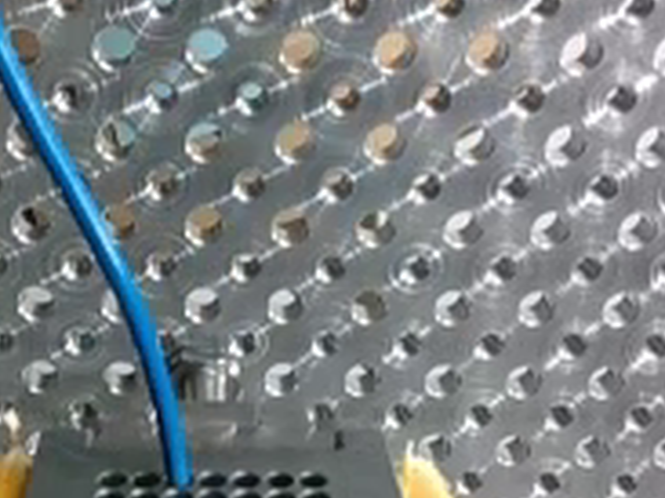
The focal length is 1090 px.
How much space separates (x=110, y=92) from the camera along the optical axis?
0.240m

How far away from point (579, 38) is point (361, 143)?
0.051 m

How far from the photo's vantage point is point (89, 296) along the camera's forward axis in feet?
0.845

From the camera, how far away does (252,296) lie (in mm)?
263

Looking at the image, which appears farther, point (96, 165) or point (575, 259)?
point (575, 259)

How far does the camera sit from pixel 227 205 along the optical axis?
253mm

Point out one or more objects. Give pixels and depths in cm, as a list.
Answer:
- perforated metal table [601, 238]: 26.8 cm

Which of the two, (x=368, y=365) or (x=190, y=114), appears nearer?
(x=190, y=114)

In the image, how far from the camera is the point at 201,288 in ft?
0.856

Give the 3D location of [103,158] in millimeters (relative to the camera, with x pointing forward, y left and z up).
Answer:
(245, 52, 21)

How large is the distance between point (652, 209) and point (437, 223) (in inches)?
1.93

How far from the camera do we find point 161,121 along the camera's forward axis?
0.244 metres

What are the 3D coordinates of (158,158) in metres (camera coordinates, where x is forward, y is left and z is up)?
(0.247, 0.039, 0.021)

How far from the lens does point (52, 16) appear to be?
0.762ft

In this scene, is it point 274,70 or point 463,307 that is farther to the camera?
point 463,307

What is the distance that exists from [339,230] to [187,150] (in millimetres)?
41

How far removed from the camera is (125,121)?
0.243 meters

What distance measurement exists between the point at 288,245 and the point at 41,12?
76 mm
